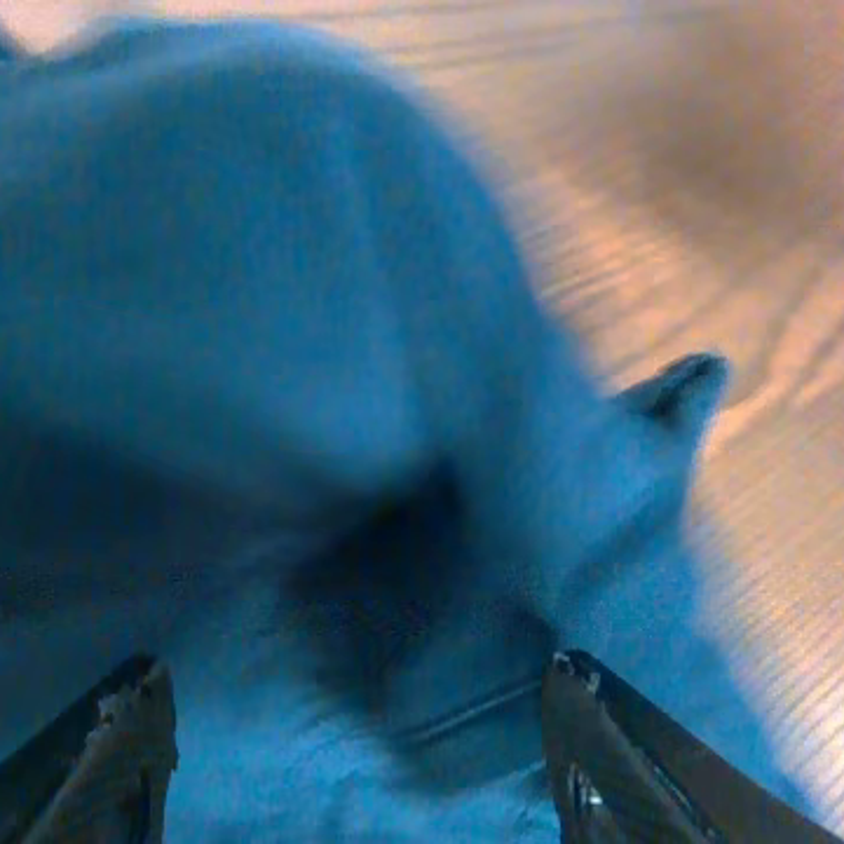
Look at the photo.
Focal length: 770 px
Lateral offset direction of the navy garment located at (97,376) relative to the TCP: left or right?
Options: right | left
left
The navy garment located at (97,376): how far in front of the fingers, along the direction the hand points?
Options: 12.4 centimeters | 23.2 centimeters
12.4 centimeters
